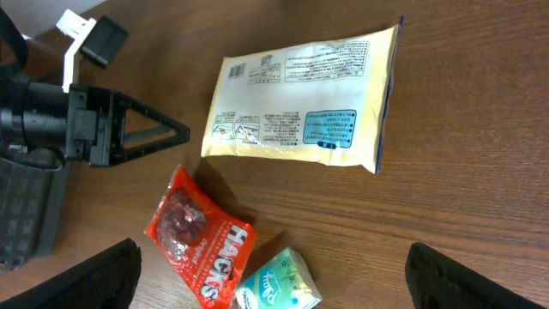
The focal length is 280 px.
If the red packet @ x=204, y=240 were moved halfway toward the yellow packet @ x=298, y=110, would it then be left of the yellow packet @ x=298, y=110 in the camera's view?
yes
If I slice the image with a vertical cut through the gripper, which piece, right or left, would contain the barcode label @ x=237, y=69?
left
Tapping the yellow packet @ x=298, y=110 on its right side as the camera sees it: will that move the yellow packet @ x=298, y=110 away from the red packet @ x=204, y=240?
no
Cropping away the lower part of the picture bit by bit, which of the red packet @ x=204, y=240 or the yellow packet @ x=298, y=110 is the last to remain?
the yellow packet
